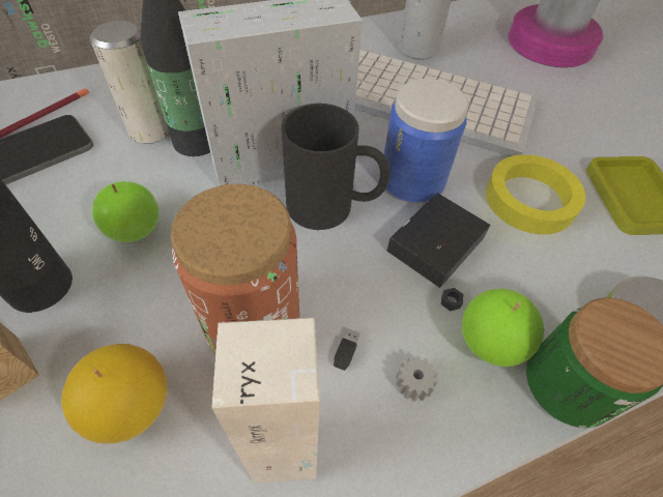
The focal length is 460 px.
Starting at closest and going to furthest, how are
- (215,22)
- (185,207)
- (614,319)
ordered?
(185,207)
(614,319)
(215,22)

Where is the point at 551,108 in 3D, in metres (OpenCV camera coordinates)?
(0.315, -0.201, 0.654)

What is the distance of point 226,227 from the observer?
1.012 ft

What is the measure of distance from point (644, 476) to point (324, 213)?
0.945 meters

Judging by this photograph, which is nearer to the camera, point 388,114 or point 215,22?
point 215,22

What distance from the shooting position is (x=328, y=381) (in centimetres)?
40.4

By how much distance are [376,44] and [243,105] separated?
379 mm

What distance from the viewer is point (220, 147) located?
483mm

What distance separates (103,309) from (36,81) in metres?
0.413

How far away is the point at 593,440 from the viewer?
0.981 metres

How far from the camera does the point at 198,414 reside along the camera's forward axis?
1.258 feet

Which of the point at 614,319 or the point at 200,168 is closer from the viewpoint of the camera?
the point at 614,319

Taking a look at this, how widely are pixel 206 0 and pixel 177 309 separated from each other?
73.0 cm

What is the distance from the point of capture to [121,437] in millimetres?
336

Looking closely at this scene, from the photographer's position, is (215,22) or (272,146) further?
(272,146)

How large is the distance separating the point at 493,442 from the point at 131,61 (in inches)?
20.24

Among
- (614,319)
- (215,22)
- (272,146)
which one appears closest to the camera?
(614,319)

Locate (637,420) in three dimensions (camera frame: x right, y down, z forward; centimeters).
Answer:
(67.6, 38.1, 101.0)

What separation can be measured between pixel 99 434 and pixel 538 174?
0.528 metres

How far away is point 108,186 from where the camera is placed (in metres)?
0.458

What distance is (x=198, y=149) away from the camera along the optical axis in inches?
22.08

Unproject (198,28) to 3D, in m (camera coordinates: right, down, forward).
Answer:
(-0.117, -0.194, 0.403)

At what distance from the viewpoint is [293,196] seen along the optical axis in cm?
47.8
